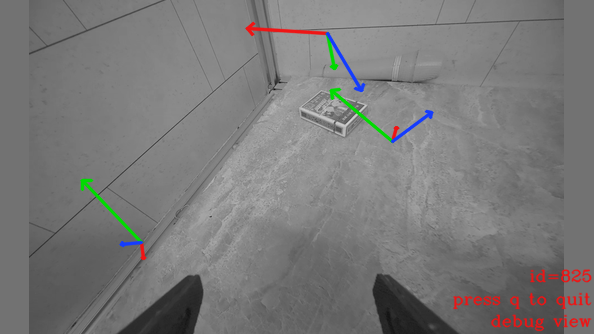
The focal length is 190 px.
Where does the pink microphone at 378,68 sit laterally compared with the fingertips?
right: 0.160 metres
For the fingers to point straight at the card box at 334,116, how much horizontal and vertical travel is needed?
right: 0.066 metres / up: 0.037 metres
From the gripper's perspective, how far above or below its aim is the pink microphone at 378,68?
up: 0.097 metres
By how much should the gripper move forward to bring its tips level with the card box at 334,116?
~0.216 metres
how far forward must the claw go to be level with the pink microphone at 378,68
~0.312 metres
